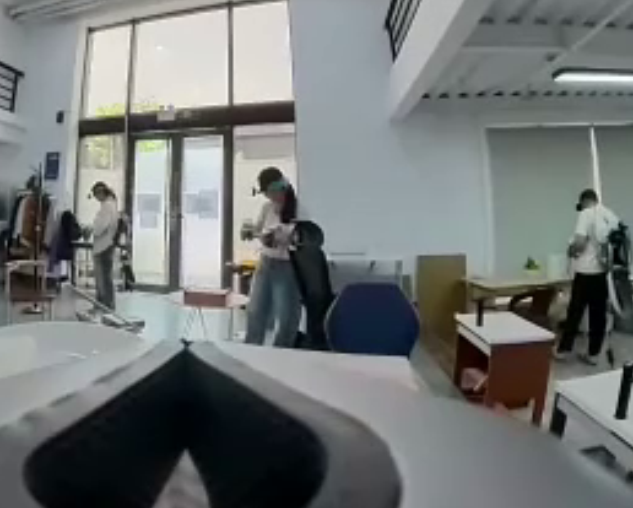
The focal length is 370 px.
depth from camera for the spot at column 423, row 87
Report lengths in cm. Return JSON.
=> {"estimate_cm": 324.7}
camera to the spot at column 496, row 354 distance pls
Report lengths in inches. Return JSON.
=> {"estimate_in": 81.5}
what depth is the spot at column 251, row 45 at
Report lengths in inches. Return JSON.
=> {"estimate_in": 179.6}
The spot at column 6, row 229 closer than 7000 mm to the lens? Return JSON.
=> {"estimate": true}
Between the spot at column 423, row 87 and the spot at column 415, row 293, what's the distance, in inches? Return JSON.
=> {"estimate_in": 89.4}
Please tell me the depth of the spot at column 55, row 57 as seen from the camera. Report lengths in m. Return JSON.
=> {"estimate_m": 4.148}
